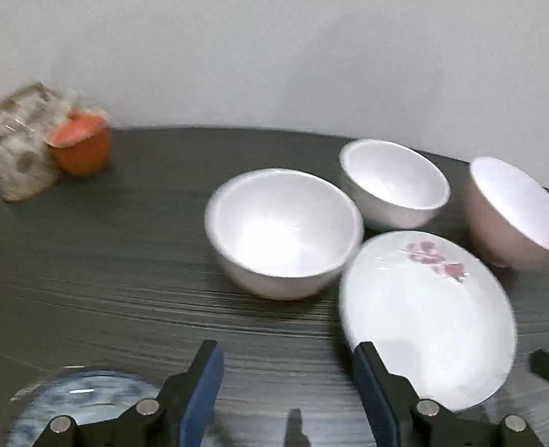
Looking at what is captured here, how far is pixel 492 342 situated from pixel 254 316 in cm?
21.4

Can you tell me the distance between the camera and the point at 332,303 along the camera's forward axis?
0.849 feet

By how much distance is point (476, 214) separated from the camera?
269mm

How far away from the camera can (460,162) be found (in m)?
0.46

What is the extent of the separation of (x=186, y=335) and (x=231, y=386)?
5.6 centimetres

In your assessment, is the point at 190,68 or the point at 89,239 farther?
the point at 190,68

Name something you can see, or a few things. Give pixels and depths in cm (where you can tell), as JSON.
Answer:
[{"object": "blurred teapot", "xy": [23, 158]}, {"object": "orange pot", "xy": [81, 148], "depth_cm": 31.4}]

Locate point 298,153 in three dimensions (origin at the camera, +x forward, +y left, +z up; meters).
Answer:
(0.421, -0.033, 0.097)

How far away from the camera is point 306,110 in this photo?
1.359 ft

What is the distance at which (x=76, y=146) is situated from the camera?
1.015 ft

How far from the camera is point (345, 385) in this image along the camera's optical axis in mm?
206

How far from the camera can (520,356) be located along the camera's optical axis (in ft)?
0.72

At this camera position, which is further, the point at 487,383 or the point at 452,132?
the point at 452,132

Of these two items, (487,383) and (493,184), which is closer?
(487,383)

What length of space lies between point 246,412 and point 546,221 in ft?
1.24

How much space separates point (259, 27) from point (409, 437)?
41.5 cm

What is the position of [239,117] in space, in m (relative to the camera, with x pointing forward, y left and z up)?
(0.428, 0.050, 0.152)

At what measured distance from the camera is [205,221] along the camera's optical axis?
31.9 centimetres
